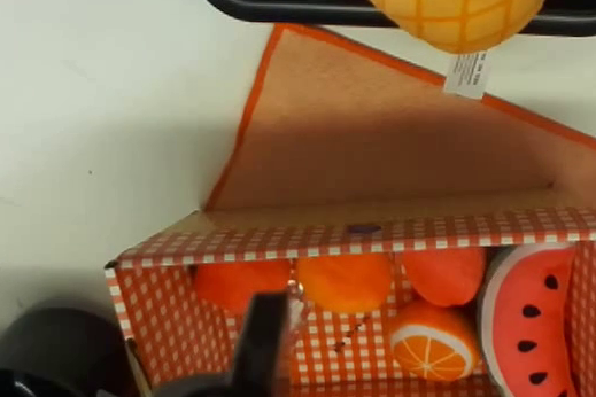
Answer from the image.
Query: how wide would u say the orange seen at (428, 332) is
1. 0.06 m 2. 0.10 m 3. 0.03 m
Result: 1
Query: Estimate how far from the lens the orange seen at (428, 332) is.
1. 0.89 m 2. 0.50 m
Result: 2
